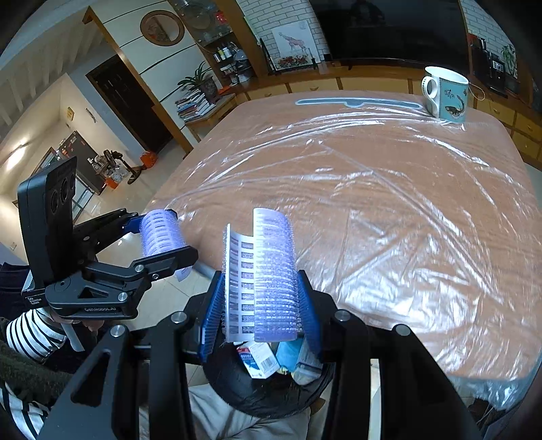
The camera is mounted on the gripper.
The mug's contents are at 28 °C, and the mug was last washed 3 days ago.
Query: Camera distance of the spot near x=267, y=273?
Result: The spot near x=267, y=273 lies at roughly 11.3 cm from the camera.
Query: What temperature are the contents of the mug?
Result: The mug's contents are at 28 °C.
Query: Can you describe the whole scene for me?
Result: I'm looking across a large brown table with a shiny covering, with a mug and a long blue object near its far side. Behind it are a wooden cabinet with a dark screen above it, a plant and some shelves. A second black gripper is on the left, and a dark round container with items in it is below.
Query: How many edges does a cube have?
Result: A cube has 12 edges.
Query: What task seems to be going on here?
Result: It looks like a tabletop tidying or handling task using two grippers, though the exact goal isn't clear.
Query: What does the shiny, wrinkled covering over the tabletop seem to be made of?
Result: It seems to be made of clear plastic.
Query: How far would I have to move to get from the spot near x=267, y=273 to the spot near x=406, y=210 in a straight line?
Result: Straight-line distance, the spot near x=267, y=273 to the spot near x=406, y=210: 16.6 cm.
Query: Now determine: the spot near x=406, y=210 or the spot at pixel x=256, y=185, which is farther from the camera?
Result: As for the spot near x=406, y=210 and the spot at pixel x=256, y=185, the farther away is the spot at pixel x=256, y=185.
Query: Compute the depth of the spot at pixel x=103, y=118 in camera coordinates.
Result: The spot at pixel x=103, y=118 lies at roughly 212.6 cm from the camera.
